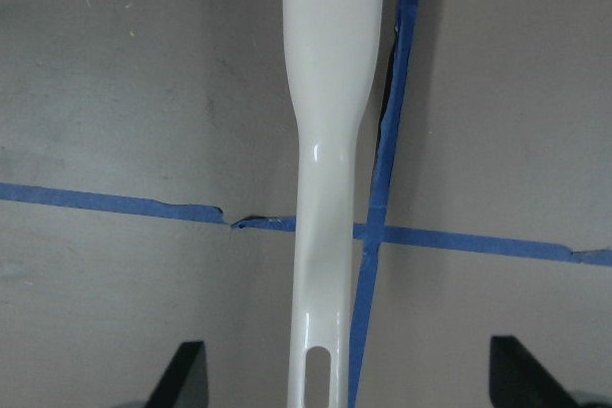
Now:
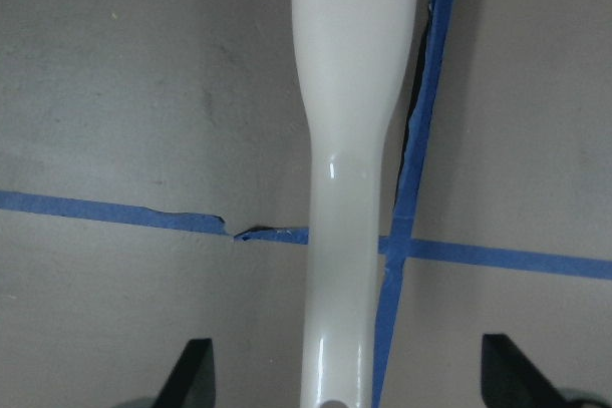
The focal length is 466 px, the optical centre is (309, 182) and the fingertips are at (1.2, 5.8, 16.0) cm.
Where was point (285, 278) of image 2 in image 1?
[276, 262]
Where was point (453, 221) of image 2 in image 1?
[420, 209]
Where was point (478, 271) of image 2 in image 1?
[442, 253]
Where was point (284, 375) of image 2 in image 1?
[274, 352]
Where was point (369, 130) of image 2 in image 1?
[345, 127]
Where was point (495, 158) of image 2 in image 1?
[454, 155]
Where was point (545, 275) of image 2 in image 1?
[500, 257]
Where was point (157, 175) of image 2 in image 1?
[164, 171]
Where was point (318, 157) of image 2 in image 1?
[304, 150]
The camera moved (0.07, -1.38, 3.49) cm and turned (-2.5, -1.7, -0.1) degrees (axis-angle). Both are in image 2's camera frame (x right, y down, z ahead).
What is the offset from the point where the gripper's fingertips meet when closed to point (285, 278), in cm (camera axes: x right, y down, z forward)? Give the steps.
Match in image 1: (276, 262)
Lens distortion: small
Corrected for the turn = (276, 262) rotated by (2.5, 1.7, 0.1) degrees = (290, 241)
Disparity in y = 241 - 278 = -37 px
Pixels from centre = 241 - 182 = 59 px
Depth = (focal length × move down - pixels from centre × move ahead) / disparity = (466 × (-1.38) - 59 × 3.49) / (-37) = (-643.08 - 205.91) / (-37) = -848.99 / (-37) = 22.9 cm
Right of the camera = (x - centre x) × depth / focal length = (285 - 309) × 22.9 / 466 = -1.2 cm
Down from the camera = (y - centre y) × depth / focal length = (278 - 182) × 22.9 / 466 = 4.7 cm
From the fingertips = (right, down, depth) - fingertips = (-1.2, 4.7, 22.9) - (1.2, 5.8, 16.0) = (-2.4, -1.1, 6.9) cm
If I closed now, would that point be between the fingertips? no
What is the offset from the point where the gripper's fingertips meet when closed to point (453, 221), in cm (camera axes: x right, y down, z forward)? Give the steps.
Match in image 1: (420, 209)
Lens distortion: small
Corrected for the turn = (420, 209) rotated by (2.5, 1.7, 0.1) degrees = (435, 189)
Disparity in y = 189 - 221 = -32 px
Pixels from centre = 189 - 182 = 7 px
Depth = (focal length × move down - pixels from centre × move ahead) / disparity = (466 × (-1.38) - 7 × 3.49) / (-32) = (-643.08 - 24.43) / (-32) = -667.51 / (-32) = 20.9 cm
Right of the camera = (x - centre x) × depth / focal length = (453 - 309) × 20.9 / 466 = 6.5 cm
Down from the camera = (y - centre y) × depth / focal length = (221 - 182) × 20.9 / 466 = 1.7 cm
From the fingertips = (right, down, depth) - fingertips = (6.5, 1.7, 20.9) - (1.2, 5.8, 16.0) = (5.3, -4.1, 4.9) cm
If I closed now, would that point be between the fingertips? no
